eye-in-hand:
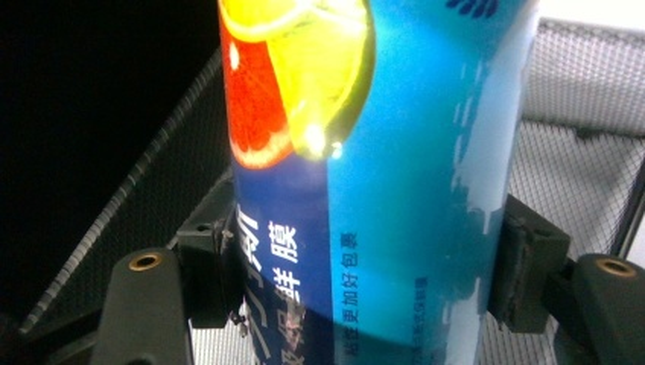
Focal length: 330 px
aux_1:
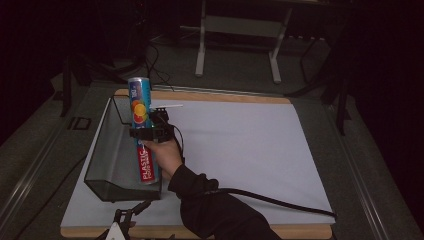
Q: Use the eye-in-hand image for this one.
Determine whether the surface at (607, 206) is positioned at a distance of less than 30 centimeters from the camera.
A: Yes.
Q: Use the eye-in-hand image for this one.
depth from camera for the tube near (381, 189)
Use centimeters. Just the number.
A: 5.6
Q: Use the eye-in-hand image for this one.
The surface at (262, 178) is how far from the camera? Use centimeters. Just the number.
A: 6.1
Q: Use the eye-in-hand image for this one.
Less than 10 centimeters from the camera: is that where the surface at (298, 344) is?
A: Yes.
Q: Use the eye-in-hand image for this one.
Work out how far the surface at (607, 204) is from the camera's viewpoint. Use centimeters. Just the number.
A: 18.9
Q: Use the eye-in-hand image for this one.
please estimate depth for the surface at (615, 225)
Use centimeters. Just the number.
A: 18.2
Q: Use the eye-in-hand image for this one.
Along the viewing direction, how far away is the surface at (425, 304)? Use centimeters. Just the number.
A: 6.3
